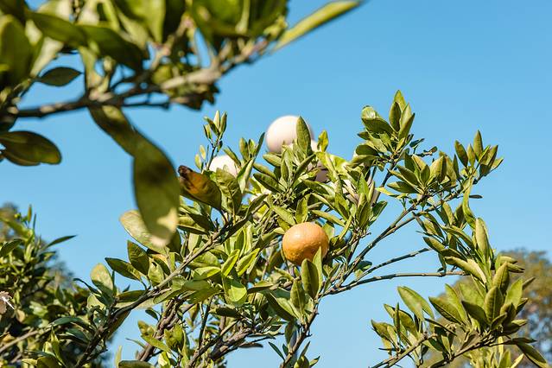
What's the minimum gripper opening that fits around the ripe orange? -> 0.060 metres
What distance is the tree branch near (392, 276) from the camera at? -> 1.230 metres
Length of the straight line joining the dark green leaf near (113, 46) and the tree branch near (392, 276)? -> 0.692 metres
